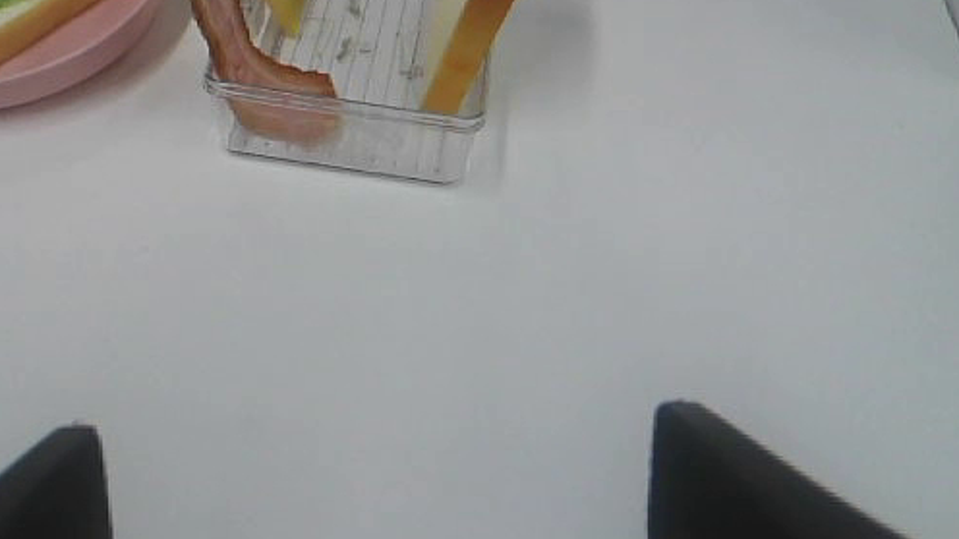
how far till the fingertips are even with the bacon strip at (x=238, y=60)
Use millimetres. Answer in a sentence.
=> Only counting the approach direction, the bacon strip at (x=238, y=60) is forward of the fingertip plane by 351 millimetres.
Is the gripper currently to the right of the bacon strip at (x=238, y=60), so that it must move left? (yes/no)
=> Yes
